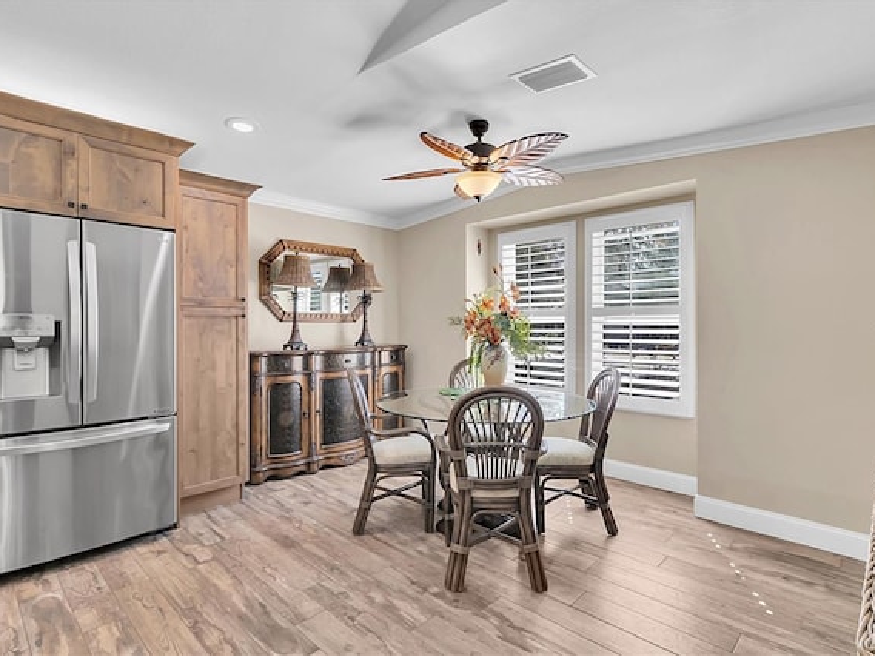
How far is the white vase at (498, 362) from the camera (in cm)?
314.1
